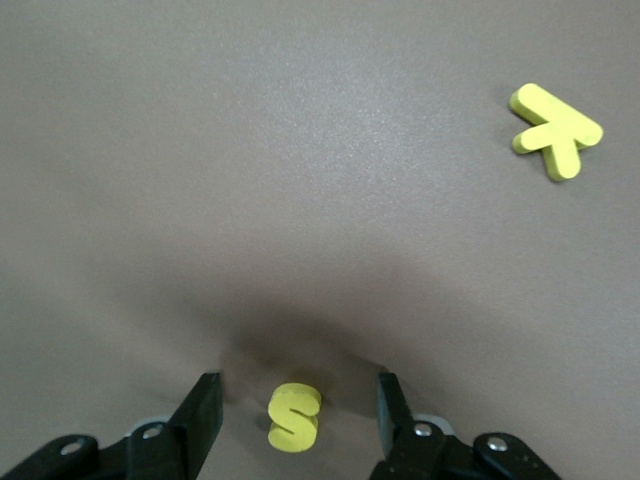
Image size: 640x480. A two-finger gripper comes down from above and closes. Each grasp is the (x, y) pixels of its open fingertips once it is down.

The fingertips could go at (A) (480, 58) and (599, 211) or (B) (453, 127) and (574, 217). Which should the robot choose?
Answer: A

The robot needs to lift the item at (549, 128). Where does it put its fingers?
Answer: [[509, 182], [578, 81]]

